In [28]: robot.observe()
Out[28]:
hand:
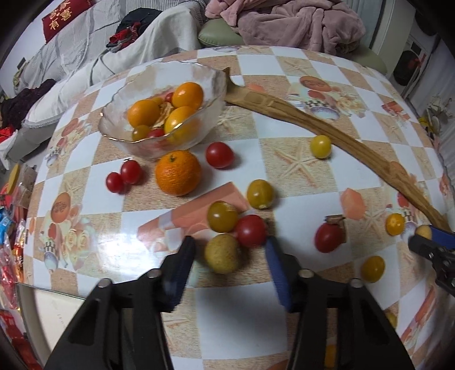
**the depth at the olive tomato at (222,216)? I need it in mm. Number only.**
117

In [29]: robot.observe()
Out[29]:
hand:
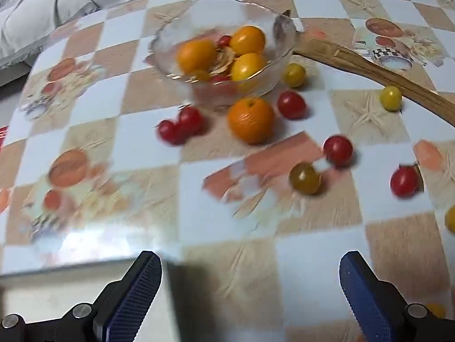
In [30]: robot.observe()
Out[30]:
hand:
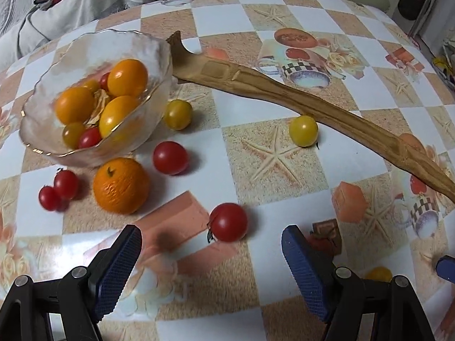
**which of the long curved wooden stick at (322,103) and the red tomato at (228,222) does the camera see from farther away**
long curved wooden stick

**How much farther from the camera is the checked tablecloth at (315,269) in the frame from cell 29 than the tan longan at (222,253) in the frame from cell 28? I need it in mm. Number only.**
71

